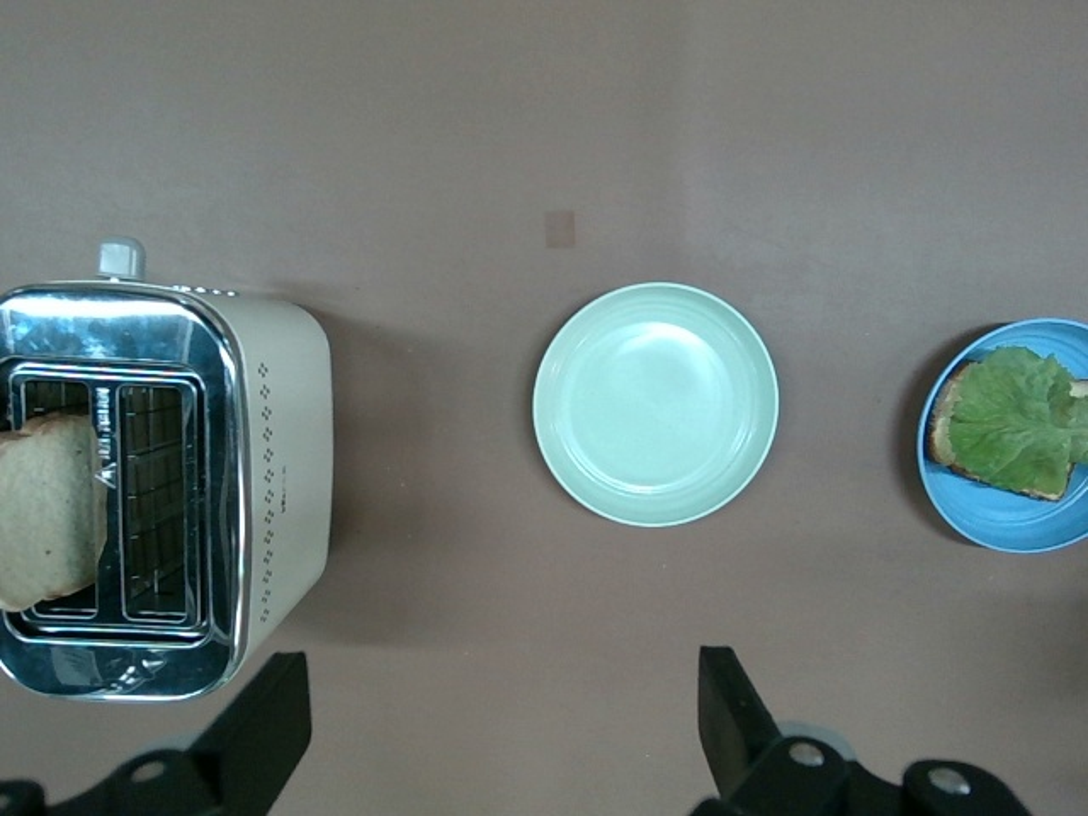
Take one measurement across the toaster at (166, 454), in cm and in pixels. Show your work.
Actual size: about 24.6 cm
Edge pixels: (166, 286), (166, 699)
Size in pixels = 699 - 286 = 413 px
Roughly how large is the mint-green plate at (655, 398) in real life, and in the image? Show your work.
Actual size: about 20.0 cm
Edge pixels: (656, 283), (656, 526)
Size in pixels = 526 - 283 = 243 px
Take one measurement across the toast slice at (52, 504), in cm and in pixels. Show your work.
Actual size: about 10.4 cm
Edge pixels: (52, 415), (52, 597)
Size in pixels = 597 - 415 = 182 px
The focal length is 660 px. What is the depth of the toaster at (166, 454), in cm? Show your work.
Distance = focal length * actual size / size in pixels = 660 * 24.6 / 413 = 39.3 cm
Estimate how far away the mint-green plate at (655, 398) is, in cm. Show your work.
Distance = focal length * actual size / size in pixels = 660 * 20.0 / 243 = 54.3 cm
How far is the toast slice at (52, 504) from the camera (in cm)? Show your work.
Distance = focal length * actual size / size in pixels = 660 * 10.4 / 182 = 37.7 cm
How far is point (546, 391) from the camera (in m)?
0.535
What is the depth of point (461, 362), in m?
0.550
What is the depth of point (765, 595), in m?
0.580
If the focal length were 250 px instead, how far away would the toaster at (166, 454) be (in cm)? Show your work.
Distance = focal length * actual size / size in pixels = 250 * 24.6 / 413 = 14.9 cm
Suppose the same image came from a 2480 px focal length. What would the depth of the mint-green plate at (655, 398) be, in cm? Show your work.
Distance = focal length * actual size / size in pixels = 2480 * 20.0 / 243 = 204.1 cm
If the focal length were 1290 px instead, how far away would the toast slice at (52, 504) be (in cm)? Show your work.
Distance = focal length * actual size / size in pixels = 1290 * 10.4 / 182 = 73.7 cm
